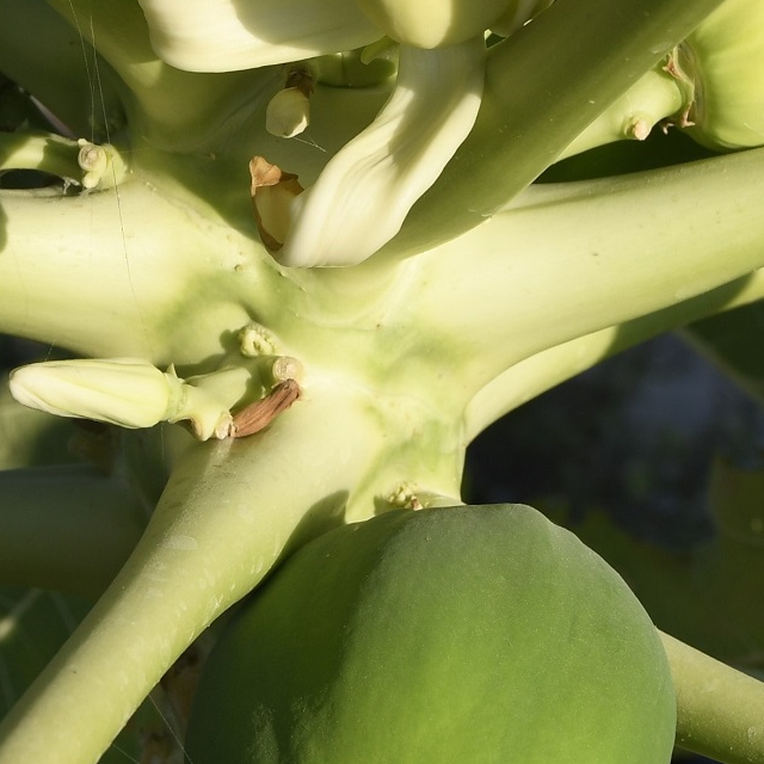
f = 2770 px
1. Can you tell how far the green papaya fruit at (431, 751) is from the camera (centimetres)?
53.5cm
2. Work out how far the green papaya fruit at (431, 751) is from the white petal at (253, 17). (in centimetres)
15.5cm
